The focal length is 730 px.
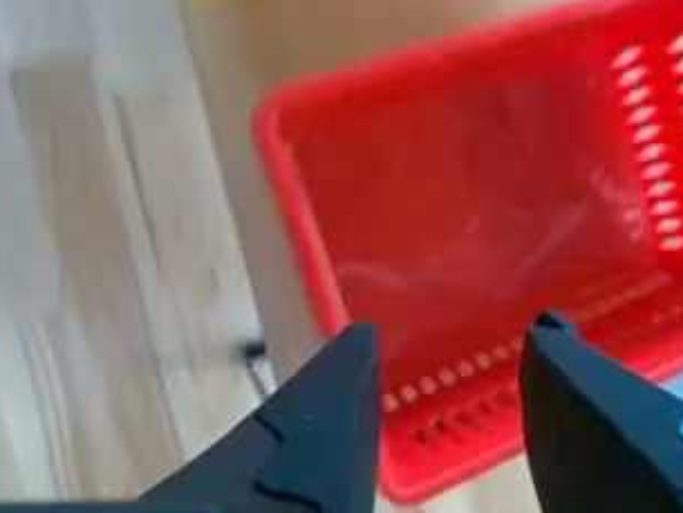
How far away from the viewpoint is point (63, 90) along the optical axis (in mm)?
356

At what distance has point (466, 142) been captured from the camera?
254mm

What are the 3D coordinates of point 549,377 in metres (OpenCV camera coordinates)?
(0.026, 0.015, 0.089)

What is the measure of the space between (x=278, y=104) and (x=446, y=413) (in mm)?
103

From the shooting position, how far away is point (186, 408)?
0.388 meters

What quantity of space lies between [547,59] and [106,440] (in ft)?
0.927

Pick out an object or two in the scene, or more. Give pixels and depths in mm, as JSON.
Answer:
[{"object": "red perforated plastic basket", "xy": [527, 225], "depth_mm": 264}]

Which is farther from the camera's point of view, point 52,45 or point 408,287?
point 52,45

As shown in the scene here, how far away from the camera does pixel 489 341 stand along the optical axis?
10.29 inches

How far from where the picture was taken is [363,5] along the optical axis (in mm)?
239

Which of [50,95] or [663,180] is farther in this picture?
[50,95]

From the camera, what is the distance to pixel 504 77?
9.96 inches

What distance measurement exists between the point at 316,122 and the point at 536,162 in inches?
3.47

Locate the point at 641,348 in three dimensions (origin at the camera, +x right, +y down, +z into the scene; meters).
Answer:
(0.094, 0.029, 0.223)

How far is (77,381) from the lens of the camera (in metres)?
0.372

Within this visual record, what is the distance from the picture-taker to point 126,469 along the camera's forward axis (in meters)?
0.383

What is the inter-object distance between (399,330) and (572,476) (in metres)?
0.173
